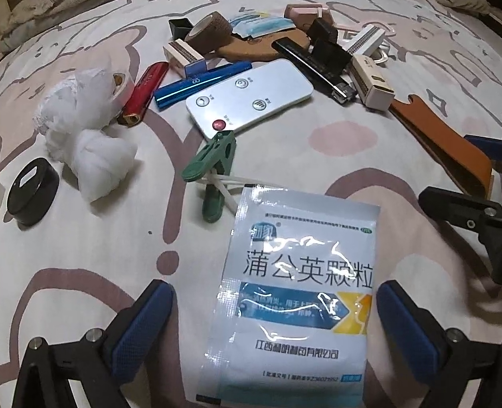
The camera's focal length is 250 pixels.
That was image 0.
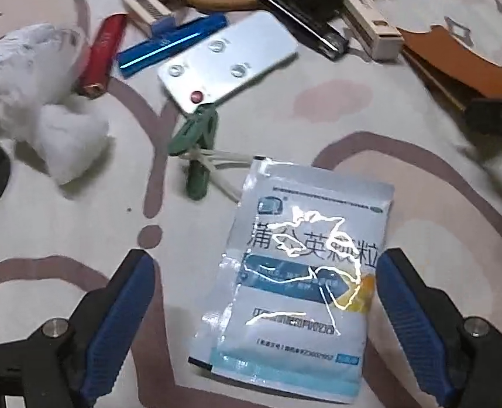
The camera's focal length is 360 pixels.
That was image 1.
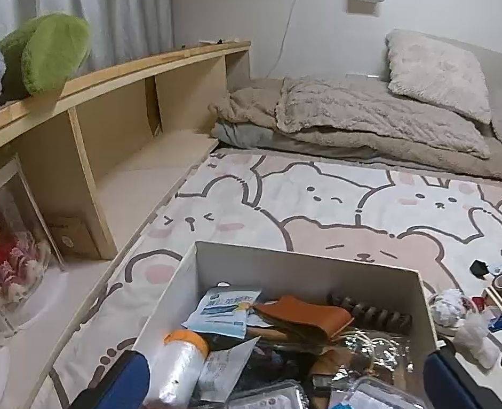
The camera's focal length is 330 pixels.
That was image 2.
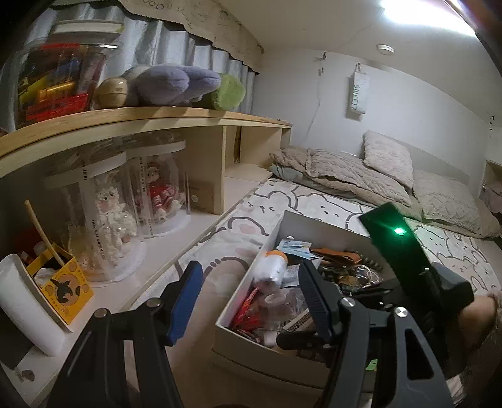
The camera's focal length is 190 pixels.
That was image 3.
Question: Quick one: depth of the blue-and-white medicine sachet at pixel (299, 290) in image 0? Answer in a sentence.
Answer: Its depth is about 93 mm.

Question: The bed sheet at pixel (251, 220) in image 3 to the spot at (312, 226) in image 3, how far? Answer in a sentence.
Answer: My estimate is 212 mm.

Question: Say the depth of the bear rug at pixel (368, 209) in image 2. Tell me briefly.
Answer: 684 mm or so.

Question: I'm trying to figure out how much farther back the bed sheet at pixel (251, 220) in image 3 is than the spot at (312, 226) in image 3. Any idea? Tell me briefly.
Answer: by 165 mm

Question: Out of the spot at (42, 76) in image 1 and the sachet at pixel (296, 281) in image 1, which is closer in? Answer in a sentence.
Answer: The sachet at pixel (296, 281) in image 1 is nearer the lens.

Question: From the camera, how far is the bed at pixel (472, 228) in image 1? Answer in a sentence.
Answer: It's roughly 158 mm from the lens.

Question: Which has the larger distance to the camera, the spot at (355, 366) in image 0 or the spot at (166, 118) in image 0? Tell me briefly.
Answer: The spot at (166, 118) in image 0, by depth.

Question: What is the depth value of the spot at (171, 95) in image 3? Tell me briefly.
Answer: Close to 213 mm.

